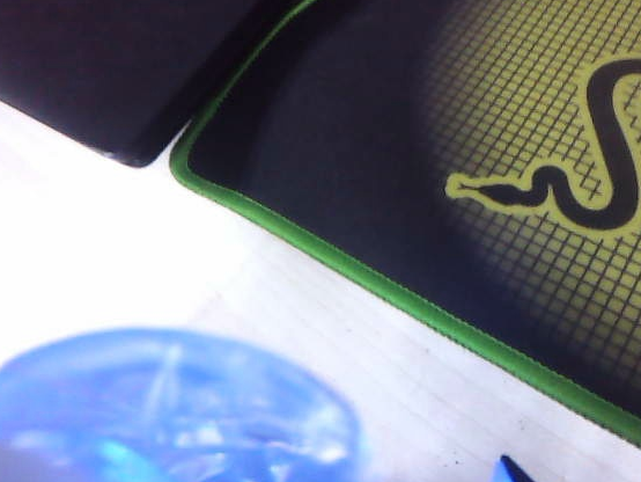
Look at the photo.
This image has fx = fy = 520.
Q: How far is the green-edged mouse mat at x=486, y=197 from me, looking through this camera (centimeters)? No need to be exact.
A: 15
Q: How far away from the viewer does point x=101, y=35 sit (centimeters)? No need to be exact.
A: 17
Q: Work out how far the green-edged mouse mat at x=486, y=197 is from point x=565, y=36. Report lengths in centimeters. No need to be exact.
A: 7
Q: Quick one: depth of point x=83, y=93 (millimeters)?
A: 165
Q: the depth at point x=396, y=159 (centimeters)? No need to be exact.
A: 16
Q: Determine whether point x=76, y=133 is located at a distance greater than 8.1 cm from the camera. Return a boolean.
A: true
